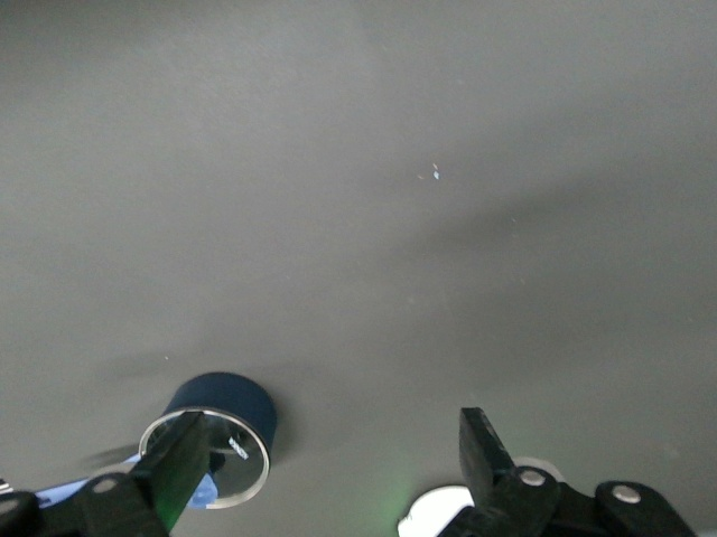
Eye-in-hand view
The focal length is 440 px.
Prompt: Depth to the point at (695, 272), please. Give it in cm.
Response: 55.6 centimeters

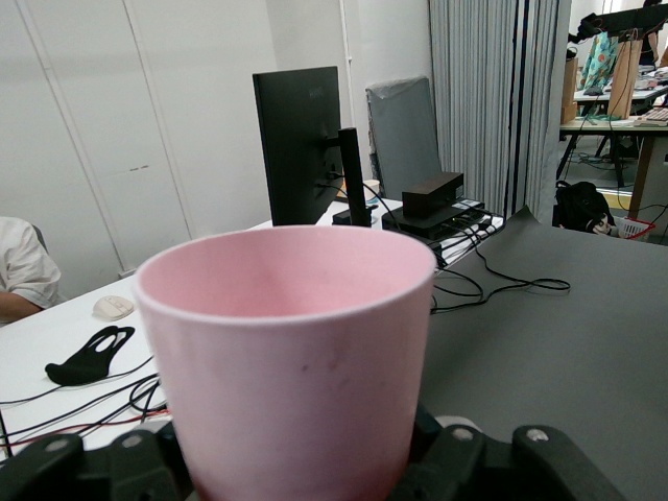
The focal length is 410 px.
Prompt: Depth to the point at (597, 411), please. Give it in cm.
Response: 52.7 centimeters

